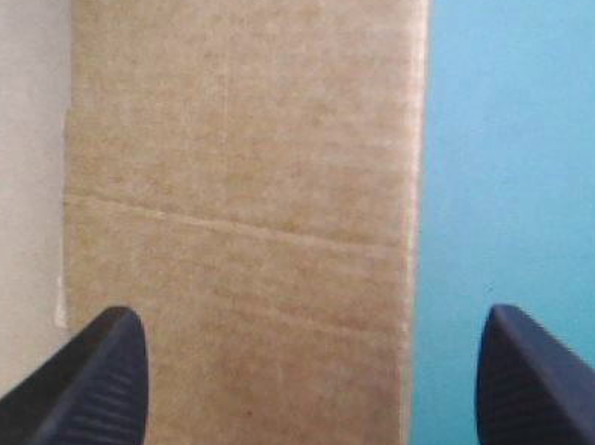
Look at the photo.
I want to know how far point (x=476, y=82) is from point (x=485, y=362). [cm] About 15.5 centimeters, straight-line.
What is the depth value of point (x=476, y=82)? [cm] Point (x=476, y=82) sits about 25.4 centimeters away.
What is the distance between the camera and point (x=503, y=220)? [cm] It's about 25.9 centimeters away.
i need the depth for point (x=459, y=397)
[cm] 26.4 centimeters, roughly.
Give the depth of point (x=485, y=362) relative to the camera. [cm] About 11.9 centimeters from the camera.
